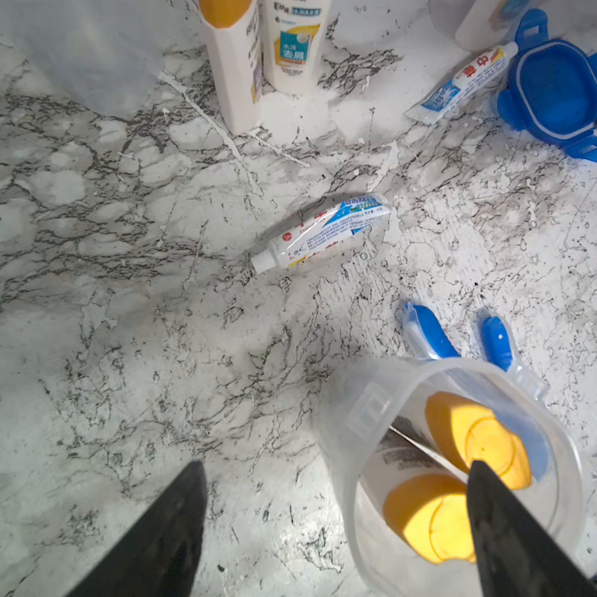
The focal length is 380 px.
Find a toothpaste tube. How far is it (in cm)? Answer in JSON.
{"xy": [352, 215], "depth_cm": 24.9}
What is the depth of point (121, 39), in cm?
20.3
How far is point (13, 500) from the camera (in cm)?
20.6
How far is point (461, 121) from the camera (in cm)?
29.1
